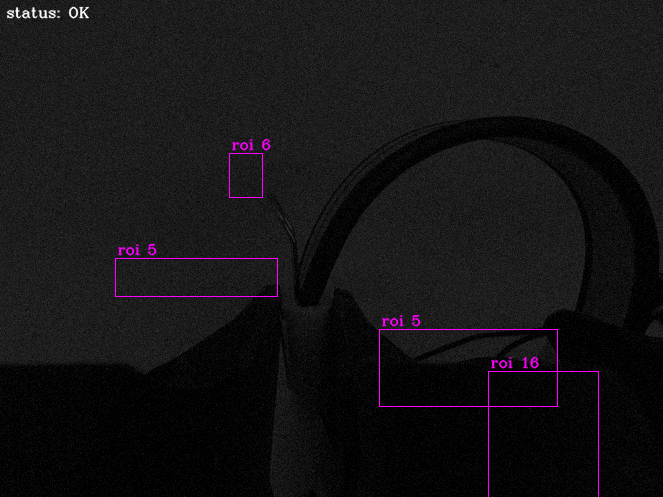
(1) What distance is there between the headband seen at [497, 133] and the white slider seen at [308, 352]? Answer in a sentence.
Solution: The white slider seen at [308, 352] lies at a distance from the headband seen at [497, 133] of about 3.8 inches.
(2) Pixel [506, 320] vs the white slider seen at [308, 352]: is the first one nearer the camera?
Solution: No
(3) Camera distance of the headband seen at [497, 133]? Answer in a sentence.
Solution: The depth at the headband seen at [497, 133] is 5.3 inches.
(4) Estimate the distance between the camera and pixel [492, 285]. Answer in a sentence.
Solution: By my estimate, pixel [492, 285] is 15.3 inches from the camera.
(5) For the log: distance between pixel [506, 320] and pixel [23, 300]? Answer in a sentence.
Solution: Taking depth into account, pixel [506, 320] and pixel [23, 300] are 17.8 inches apart.
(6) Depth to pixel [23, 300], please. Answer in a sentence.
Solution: Along the camera's viewing axis, pixel [23, 300] is 14.8 inches out.
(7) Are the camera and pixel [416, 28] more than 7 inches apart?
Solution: Yes
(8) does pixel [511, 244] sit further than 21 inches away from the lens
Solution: No
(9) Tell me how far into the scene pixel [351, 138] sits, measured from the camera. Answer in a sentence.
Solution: The range from the camera to pixel [351, 138] is 16.3 inches.
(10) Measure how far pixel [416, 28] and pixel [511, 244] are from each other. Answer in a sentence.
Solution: In the real scene, pixel [416, 28] and pixel [511, 244] are separated by 10.0 inches, point to point.
